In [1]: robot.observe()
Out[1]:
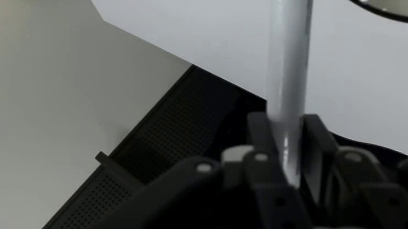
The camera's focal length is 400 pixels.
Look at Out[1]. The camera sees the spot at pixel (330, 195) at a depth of 136 millimeters.
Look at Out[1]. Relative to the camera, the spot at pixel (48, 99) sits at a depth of 1057 millimeters.
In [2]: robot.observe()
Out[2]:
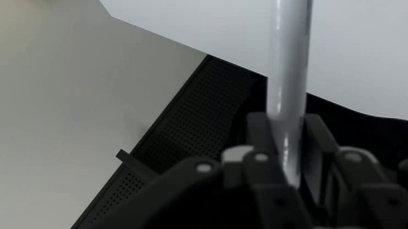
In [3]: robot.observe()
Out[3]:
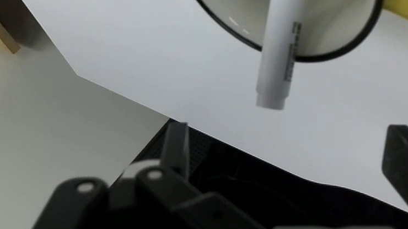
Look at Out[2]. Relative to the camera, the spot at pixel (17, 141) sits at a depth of 1030 millimeters.
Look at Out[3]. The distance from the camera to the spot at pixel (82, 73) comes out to 737 millimeters.
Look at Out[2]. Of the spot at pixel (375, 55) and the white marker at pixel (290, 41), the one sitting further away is the spot at pixel (375, 55).
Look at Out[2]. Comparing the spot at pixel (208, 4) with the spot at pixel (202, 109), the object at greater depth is the spot at pixel (202, 109).
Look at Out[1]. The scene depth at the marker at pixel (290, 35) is 144 millimeters.
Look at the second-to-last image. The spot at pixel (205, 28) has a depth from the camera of 534 millimeters.
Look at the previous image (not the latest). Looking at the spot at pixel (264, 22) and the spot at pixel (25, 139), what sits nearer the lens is the spot at pixel (264, 22).
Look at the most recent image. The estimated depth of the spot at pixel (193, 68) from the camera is 451 millimeters.
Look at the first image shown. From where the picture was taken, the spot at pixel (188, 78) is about 915 millimeters away.
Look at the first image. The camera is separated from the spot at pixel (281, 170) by 122 millimeters.
